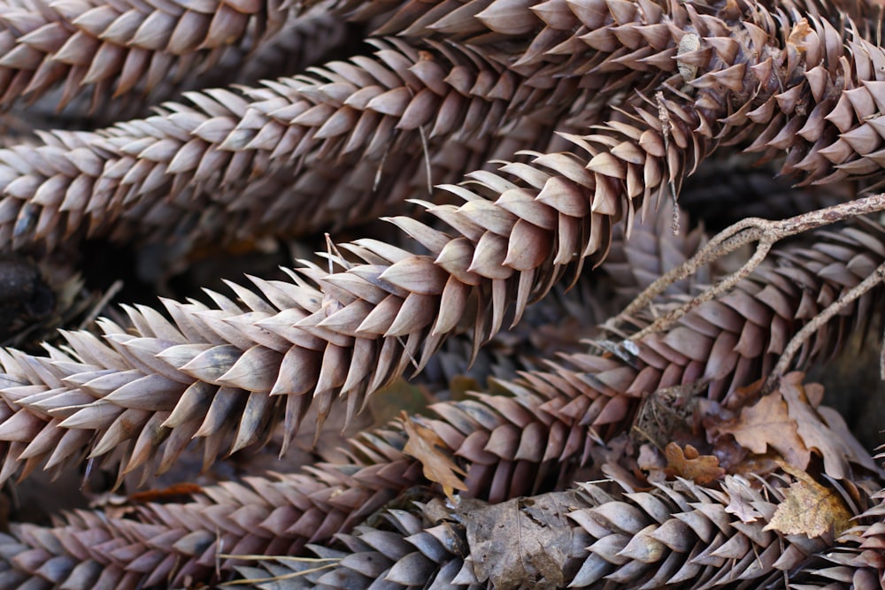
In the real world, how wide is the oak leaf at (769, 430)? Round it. The physical width of the oak leaf at (769, 430) comes out to 0.04 m.
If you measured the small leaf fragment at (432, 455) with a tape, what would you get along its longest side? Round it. Taking its longest dimension, the small leaf fragment at (432, 455) measures about 0.04 m.
